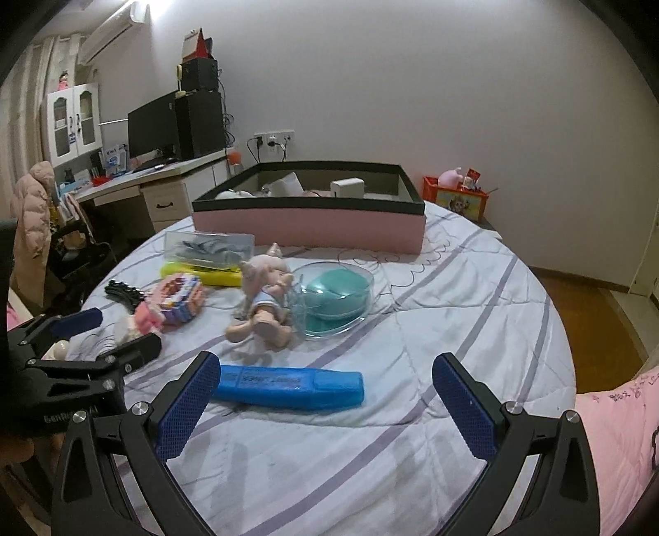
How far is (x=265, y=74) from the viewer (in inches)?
40.88

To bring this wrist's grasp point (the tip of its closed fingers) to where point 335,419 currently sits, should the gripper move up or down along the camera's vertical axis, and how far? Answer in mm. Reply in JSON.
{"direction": "down", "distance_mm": 39}

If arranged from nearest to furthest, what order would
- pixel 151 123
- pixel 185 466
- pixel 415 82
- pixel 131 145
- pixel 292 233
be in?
1. pixel 185 466
2. pixel 292 233
3. pixel 415 82
4. pixel 151 123
5. pixel 131 145

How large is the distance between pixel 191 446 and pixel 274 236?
233 mm

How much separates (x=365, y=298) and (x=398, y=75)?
1374 millimetres

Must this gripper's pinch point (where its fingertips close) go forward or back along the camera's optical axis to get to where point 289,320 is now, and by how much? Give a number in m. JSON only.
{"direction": "forward", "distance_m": 0.052}

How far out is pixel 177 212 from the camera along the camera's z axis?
1038 mm

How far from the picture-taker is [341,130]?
1199 mm

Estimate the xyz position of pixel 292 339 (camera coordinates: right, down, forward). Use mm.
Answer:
(-23, 41, 178)

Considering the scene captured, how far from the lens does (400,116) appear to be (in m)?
1.094

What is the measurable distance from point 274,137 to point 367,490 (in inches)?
60.10

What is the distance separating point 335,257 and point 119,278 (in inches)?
10.67

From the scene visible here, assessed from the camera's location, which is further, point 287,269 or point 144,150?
point 144,150

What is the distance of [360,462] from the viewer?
10.4cm

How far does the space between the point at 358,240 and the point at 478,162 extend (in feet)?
4.484

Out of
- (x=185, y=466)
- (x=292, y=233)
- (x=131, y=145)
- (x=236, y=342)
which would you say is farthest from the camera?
(x=131, y=145)

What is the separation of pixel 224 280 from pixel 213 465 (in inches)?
6.52

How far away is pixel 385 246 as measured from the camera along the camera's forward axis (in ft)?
0.901

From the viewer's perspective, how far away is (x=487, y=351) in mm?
155

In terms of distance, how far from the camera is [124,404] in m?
0.086

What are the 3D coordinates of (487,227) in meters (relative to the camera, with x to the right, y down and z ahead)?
(0.835, -0.282, 1.089)

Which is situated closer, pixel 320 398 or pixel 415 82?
pixel 320 398

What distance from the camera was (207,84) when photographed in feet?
3.084

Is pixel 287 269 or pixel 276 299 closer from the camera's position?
pixel 276 299

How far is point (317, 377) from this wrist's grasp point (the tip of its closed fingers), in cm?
1.9

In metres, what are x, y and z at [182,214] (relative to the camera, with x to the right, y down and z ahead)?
(-0.676, -0.324, 1.045)

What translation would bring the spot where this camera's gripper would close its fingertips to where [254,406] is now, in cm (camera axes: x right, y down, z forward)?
(-4.2, 3.6, 0.4)
